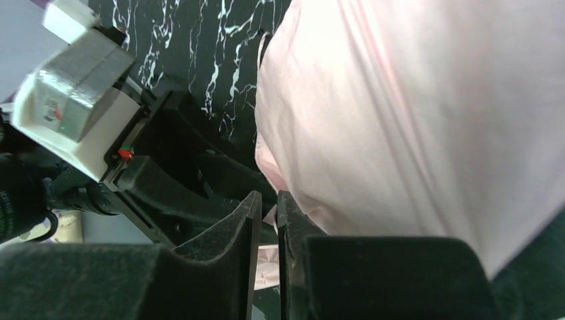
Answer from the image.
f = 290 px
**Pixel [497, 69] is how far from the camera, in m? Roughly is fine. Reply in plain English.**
The camera sees pixel [497, 69] at a depth of 0.15 m.

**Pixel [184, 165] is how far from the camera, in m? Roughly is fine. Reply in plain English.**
The camera sees pixel [184, 165] at a depth of 0.22 m.

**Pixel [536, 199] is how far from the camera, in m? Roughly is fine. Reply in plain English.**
The camera sees pixel [536, 199] at a depth of 0.15 m.

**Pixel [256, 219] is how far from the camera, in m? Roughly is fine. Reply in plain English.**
The camera sees pixel [256, 219] at a depth of 0.13 m.

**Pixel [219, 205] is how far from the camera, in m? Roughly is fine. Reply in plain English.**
The camera sees pixel [219, 205] at a depth of 0.20 m.

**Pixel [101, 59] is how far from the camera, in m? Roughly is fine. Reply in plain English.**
The camera sees pixel [101, 59] at a depth of 0.14 m.

